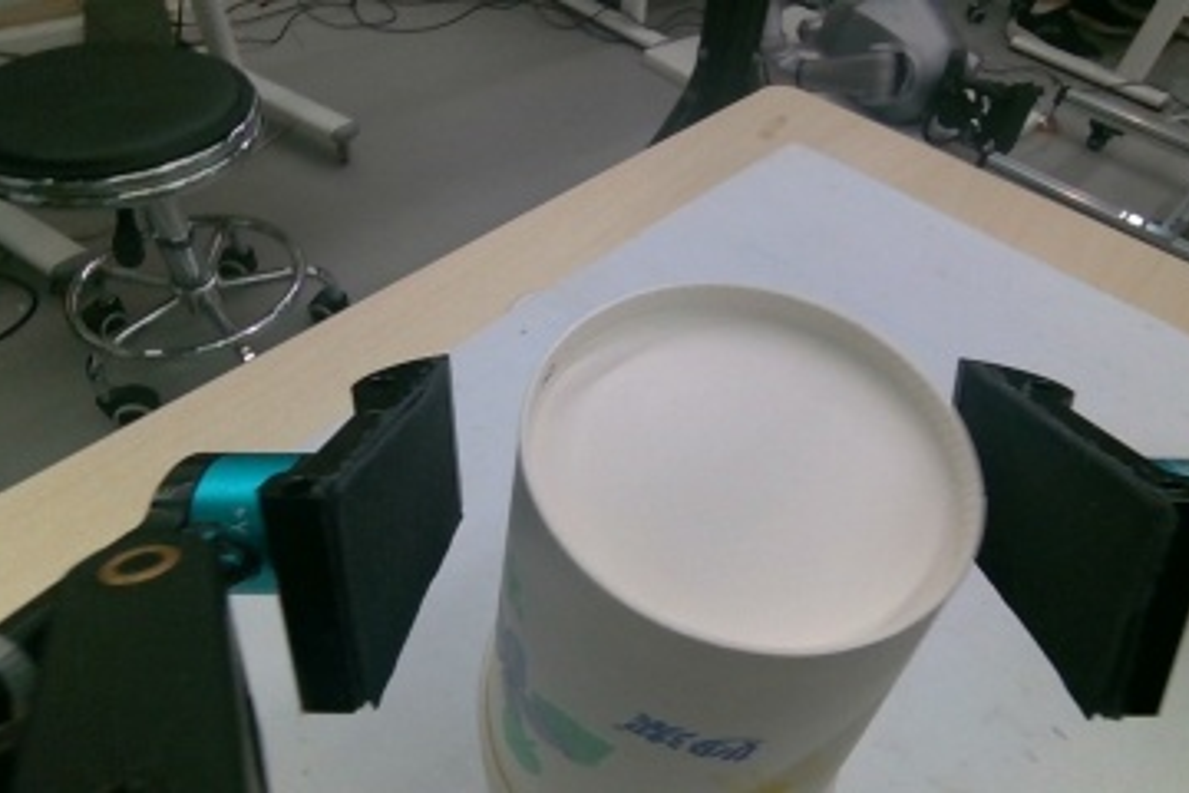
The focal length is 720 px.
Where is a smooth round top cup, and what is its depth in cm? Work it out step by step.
Position in the image: (751, 464)
Edges: (546, 368), (960, 575)
Apparent size = √((960 - 546)² + (575 - 368)²) = 463 px
Real size ≈ 5.4 cm
Distance from the camera = focal length × real size / apparent size = 720 × 5.4 / 463 = 8.4 cm
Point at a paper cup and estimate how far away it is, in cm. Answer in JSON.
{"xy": [741, 536], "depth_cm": 8.3}
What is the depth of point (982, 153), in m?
1.720
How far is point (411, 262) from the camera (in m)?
1.335
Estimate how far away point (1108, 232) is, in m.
0.480
